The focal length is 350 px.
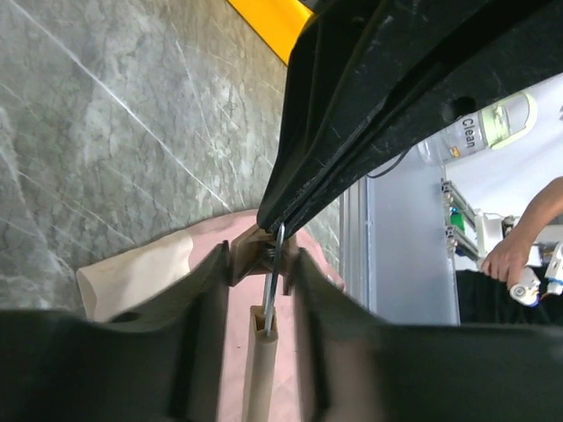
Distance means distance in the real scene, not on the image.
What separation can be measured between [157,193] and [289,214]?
0.153 metres

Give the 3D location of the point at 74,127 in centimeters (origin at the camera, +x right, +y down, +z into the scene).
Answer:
(-12.7, -5.2, 21.3)

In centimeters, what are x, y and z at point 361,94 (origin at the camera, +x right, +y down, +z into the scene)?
(2.2, -3.3, 9.9)

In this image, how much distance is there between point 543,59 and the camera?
83 mm

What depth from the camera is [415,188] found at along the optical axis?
2.386 feet

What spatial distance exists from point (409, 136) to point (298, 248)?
60mm

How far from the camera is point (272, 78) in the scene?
15.17 inches

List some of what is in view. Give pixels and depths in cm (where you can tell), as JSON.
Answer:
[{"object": "wooden clip", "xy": [253, 250], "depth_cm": 14.0}, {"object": "cream waistband", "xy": [136, 277], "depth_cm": 22.8}, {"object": "thin metal wire", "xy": [275, 282]}]

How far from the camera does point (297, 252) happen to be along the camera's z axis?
0.134 meters

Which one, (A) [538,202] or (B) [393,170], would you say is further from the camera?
(A) [538,202]

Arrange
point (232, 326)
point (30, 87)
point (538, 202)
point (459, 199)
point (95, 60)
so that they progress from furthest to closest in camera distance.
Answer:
point (459, 199) → point (538, 202) → point (232, 326) → point (95, 60) → point (30, 87)

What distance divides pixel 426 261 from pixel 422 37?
2.274 feet

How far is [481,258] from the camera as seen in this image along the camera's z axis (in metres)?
1.038

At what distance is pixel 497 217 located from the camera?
41.72 inches

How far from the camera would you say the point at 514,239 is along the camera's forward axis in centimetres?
81.7

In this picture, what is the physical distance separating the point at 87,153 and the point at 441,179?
879 mm

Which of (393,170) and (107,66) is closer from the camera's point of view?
(107,66)

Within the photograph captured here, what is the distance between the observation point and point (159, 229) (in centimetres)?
24.8
